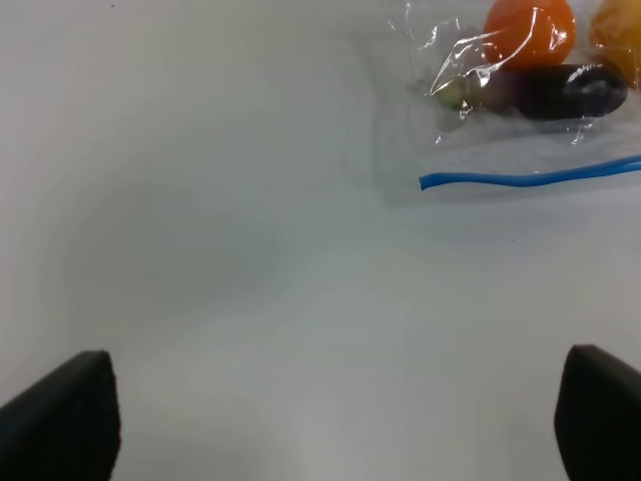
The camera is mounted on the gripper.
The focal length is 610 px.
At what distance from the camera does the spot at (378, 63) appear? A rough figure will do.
16 inches

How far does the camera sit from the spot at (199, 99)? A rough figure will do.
15 inches

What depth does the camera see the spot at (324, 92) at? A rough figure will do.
15 inches

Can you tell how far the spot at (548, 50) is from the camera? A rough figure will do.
14 inches

